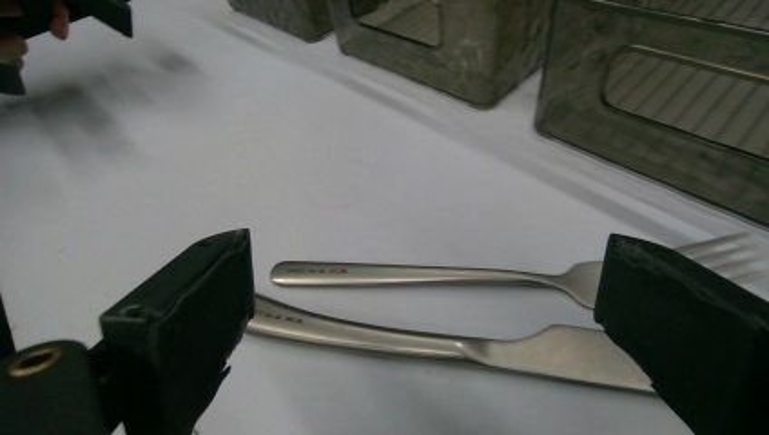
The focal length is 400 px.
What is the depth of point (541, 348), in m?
0.14
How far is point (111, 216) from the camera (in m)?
0.23
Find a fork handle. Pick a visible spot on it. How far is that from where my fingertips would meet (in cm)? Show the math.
Where the fingertips would meet: pixel (415, 240), depth ≈ 11.2 cm
Fork handle: pixel (294, 274), depth ≈ 18.4 cm
Forward = object depth − fingertip depth = 18.4 − 11.2 = 7.2 cm
Right of the fingertips ≈ -5.0 cm
Down from the fingertips ≈ 2.0 cm
Total distance = √(forward² + right² + down²) = √(7.2² + (-5.0)² + 2.0²) = 9.0 cm
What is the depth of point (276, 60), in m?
0.33
